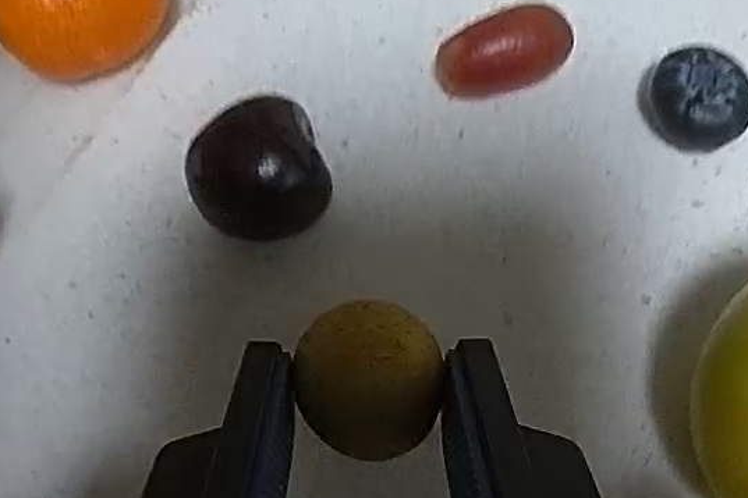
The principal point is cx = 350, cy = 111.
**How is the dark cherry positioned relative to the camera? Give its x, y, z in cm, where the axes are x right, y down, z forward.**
[-2.0, 0.6, 15.6]

